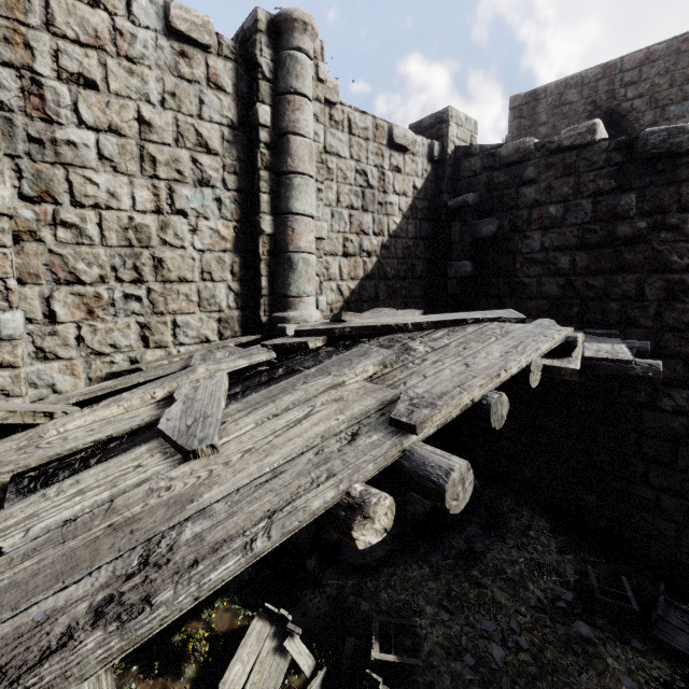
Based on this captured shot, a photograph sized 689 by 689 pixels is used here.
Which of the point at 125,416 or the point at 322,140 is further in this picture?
the point at 322,140

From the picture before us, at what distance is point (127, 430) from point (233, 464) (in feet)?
4.48

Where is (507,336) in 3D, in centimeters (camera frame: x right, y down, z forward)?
(185, -9, 391)

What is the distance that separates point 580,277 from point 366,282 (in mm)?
4207

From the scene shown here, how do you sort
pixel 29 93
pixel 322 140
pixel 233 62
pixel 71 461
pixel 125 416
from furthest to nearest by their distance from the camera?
pixel 322 140
pixel 233 62
pixel 29 93
pixel 125 416
pixel 71 461

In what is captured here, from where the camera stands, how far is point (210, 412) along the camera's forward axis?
9.07 feet

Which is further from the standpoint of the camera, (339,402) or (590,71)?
(590,71)

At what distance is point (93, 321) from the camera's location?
4.54m

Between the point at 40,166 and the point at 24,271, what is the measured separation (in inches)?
49.4

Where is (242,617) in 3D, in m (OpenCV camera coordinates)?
(-1.64, 4.39, 5.55)

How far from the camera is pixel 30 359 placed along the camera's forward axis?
418cm

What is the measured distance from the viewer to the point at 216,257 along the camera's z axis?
5.48 metres

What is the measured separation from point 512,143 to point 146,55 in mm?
6903

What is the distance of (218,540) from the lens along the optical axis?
161 cm

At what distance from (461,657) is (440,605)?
2.44ft

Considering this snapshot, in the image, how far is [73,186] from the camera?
4266mm

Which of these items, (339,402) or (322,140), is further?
(322,140)

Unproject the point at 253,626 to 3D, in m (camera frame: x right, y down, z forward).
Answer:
(-1.32, 4.07, 4.98)

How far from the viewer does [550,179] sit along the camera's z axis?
697cm

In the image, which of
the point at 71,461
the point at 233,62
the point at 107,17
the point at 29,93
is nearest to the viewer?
the point at 71,461

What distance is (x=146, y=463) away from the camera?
2.27 meters

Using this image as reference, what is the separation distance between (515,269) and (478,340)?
4573mm

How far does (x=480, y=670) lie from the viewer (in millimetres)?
4828
